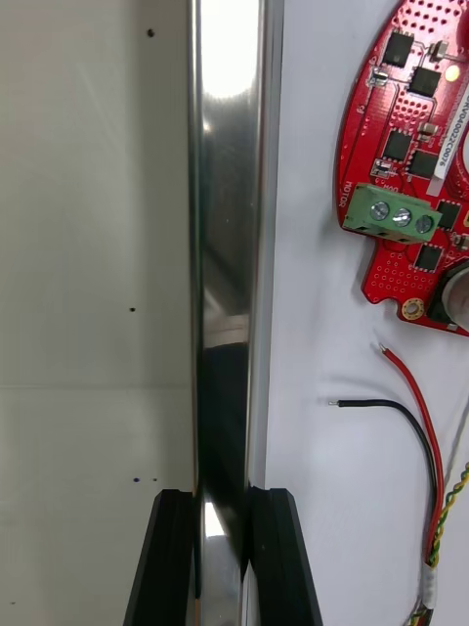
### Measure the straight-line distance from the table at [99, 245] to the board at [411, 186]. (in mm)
82

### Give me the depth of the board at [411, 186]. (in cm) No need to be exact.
10

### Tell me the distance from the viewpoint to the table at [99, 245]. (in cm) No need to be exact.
10

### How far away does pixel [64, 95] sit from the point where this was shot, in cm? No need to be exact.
8

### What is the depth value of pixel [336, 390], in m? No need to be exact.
0.12

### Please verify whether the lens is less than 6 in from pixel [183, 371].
yep

